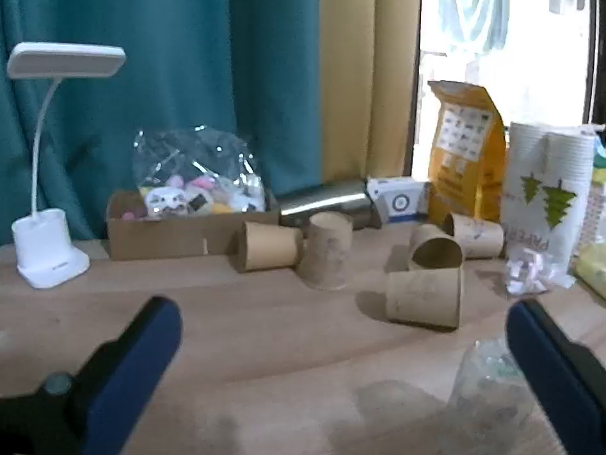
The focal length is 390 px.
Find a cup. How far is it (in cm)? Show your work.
Location: (423, 297)
Edges: (422, 324), (425, 269)
Size in the image = sqrt((425 - 422)**2 + (324 - 269)**2) = 55 px
Actual size ~ 6.3 cm
Depth = focal length * actual size / size in the image = 390 * 6.3 / 55 = 44.7 cm
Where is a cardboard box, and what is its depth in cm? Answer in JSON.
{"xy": [210, 232], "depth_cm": 54.9}
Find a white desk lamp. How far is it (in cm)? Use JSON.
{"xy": [47, 256], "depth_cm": 43.4}
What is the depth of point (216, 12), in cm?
57.7
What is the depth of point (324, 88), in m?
0.604
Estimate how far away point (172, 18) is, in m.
0.528
